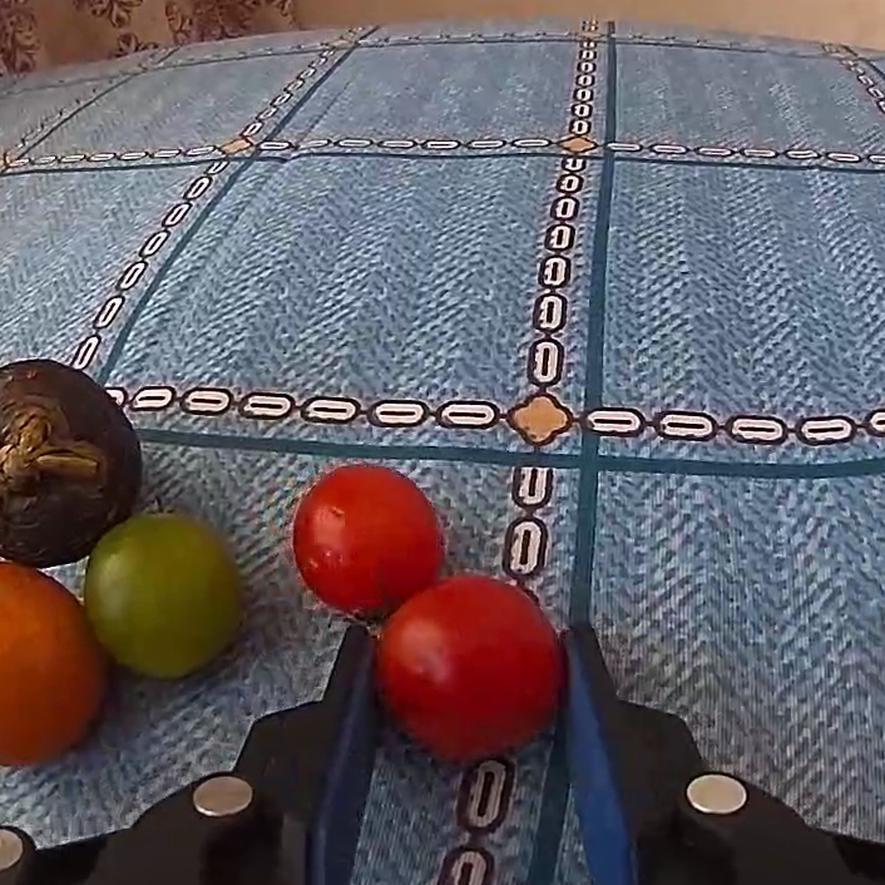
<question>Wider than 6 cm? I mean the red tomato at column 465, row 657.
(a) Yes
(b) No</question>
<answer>(b)</answer>
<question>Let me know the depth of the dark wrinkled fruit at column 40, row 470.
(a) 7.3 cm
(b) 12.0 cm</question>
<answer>(b)</answer>
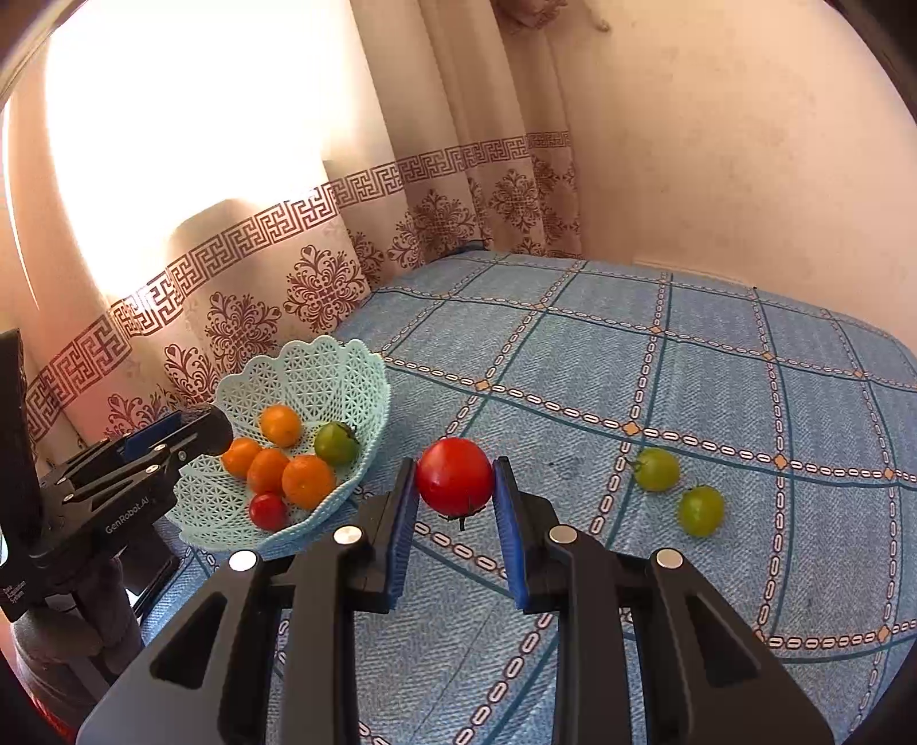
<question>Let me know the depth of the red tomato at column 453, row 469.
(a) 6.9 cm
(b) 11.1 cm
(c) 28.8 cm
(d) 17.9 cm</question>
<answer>(b)</answer>
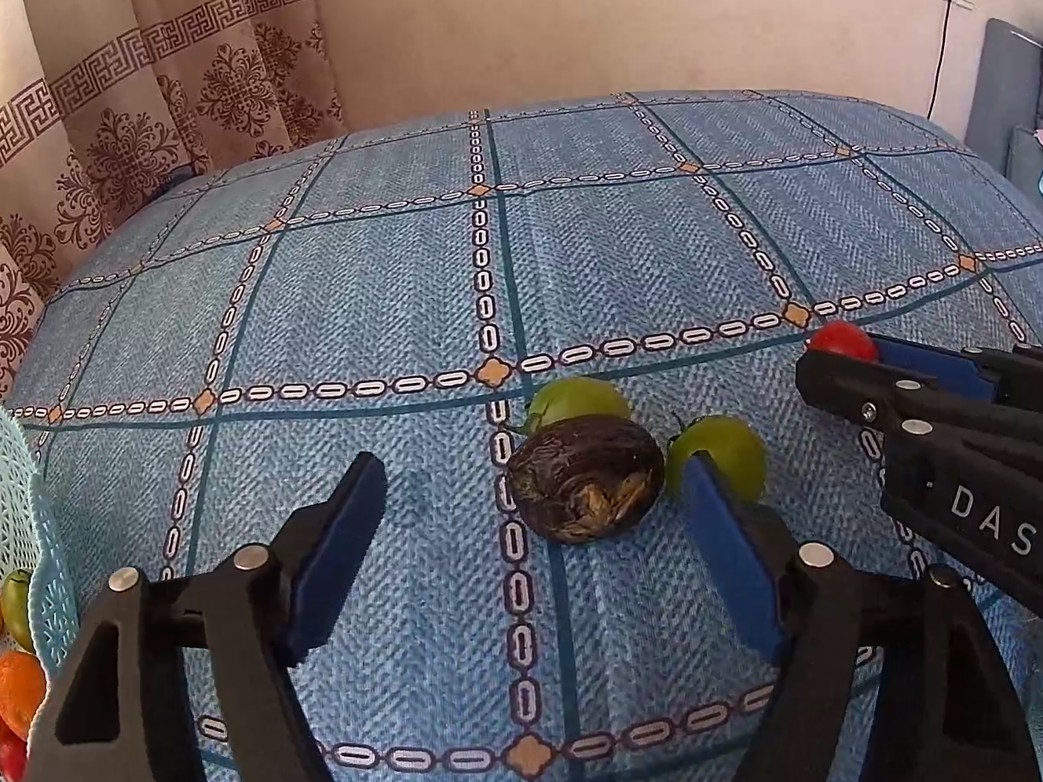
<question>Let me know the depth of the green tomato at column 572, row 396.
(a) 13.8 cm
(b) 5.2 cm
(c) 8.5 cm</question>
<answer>(a)</answer>
